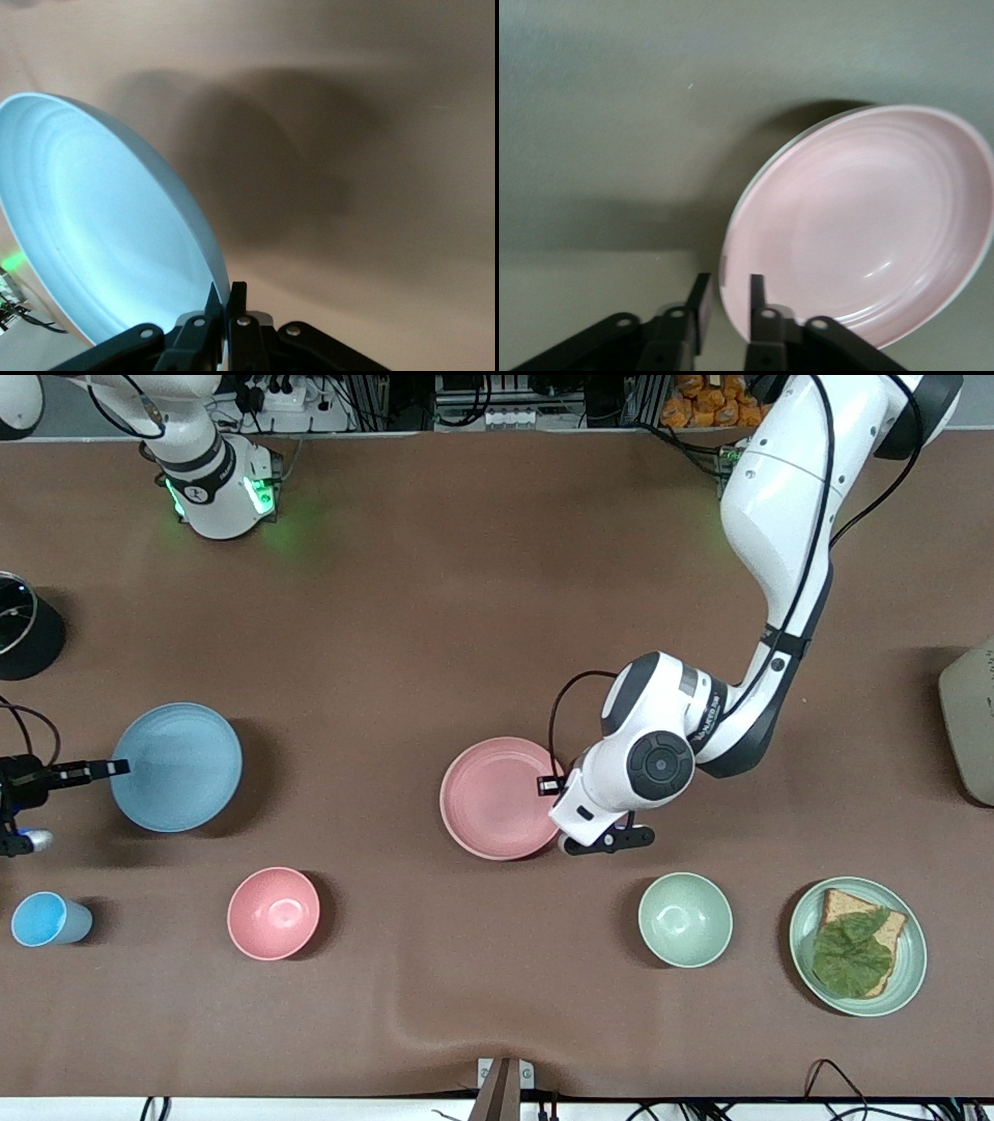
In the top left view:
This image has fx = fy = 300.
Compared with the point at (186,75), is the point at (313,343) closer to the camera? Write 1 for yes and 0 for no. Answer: 1
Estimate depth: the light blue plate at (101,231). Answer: 19.9 cm.
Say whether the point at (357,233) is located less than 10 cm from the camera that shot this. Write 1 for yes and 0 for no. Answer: 0
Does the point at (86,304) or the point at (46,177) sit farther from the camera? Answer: The point at (86,304).
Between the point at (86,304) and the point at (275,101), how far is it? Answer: 19.4 cm.
